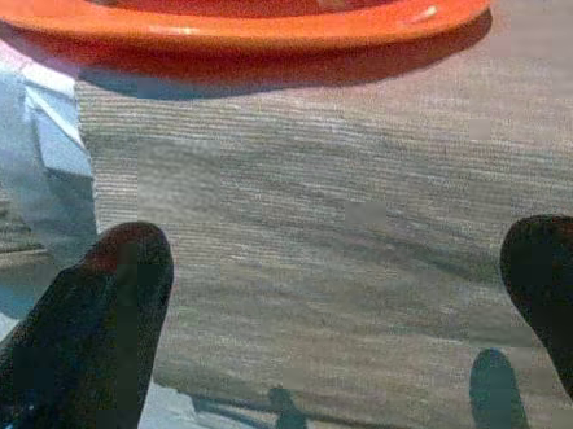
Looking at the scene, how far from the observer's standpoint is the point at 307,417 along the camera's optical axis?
0.204 m

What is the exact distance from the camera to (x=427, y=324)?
15.8 centimetres

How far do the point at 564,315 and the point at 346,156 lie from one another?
0.226 feet

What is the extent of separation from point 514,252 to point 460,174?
0.118 ft

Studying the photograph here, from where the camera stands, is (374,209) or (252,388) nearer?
(374,209)

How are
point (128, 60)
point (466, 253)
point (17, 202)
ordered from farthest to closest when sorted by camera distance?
1. point (17, 202)
2. point (128, 60)
3. point (466, 253)

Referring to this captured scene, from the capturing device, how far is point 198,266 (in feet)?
0.554

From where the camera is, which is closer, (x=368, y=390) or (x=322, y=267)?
(x=322, y=267)

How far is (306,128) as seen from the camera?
13.7 centimetres

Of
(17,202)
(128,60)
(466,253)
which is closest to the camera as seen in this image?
(466,253)

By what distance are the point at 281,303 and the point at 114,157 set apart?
0.230 ft

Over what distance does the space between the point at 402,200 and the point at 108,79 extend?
3.66 inches

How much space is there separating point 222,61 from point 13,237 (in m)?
0.119

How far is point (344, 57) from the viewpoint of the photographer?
0.529 ft

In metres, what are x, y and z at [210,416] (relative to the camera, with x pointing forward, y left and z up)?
(0.261, 0.037, -0.100)

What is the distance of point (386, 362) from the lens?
17.3cm

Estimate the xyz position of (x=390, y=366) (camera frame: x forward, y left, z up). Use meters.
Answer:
(0.173, -0.035, -0.050)

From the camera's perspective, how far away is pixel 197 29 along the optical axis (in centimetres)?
12.8

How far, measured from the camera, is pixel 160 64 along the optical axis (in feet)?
0.524

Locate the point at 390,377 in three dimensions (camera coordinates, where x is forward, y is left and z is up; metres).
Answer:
(0.176, -0.036, -0.055)

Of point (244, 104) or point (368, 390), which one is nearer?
point (244, 104)

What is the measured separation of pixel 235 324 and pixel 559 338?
0.375 feet

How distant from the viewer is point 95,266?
78 mm
